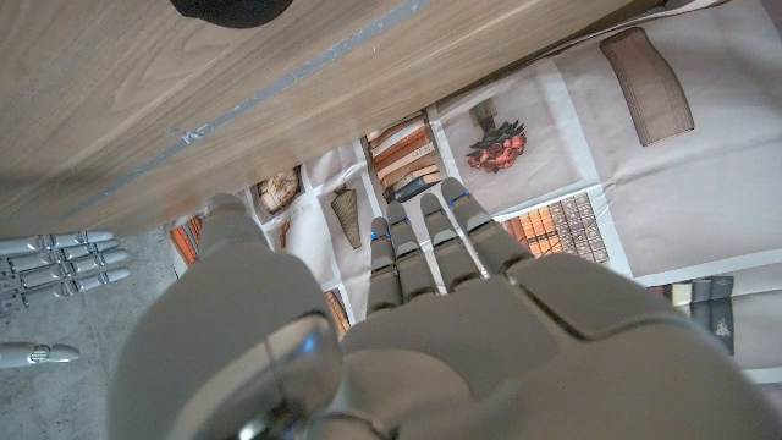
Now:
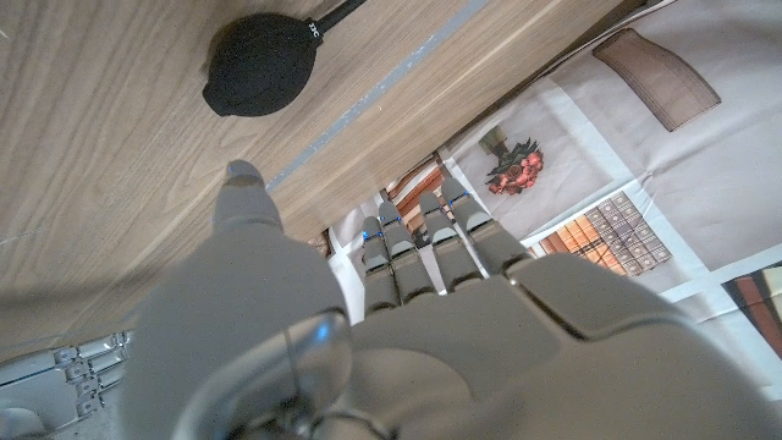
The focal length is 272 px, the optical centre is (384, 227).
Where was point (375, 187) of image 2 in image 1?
[356, 133]
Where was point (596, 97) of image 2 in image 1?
[590, 93]
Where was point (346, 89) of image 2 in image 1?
[339, 18]
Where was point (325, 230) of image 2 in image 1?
[297, 166]
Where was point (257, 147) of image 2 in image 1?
[228, 60]
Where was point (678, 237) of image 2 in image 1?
[619, 244]
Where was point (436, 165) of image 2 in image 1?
[422, 124]
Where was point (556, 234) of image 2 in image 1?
[518, 218]
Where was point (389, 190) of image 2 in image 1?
[370, 139]
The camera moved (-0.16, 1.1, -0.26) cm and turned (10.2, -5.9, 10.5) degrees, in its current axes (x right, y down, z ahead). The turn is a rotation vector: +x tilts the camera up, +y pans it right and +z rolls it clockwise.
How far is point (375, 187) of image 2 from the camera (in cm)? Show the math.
In image 1: (356, 133)
Lens distortion: small
Corrected for the turn = (356, 133) rotated by (-10.2, 5.9, -10.5) degrees = (373, 189)
Shift in x = 373 - 375 = -2 px, too small to triangulate
Estimated depth ≈ 57.6 cm
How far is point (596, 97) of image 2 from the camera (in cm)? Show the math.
In image 1: (590, 93)
Lens distortion: small, but non-square pixels can throw off triangulation
Estimated depth ≈ 39.6 cm
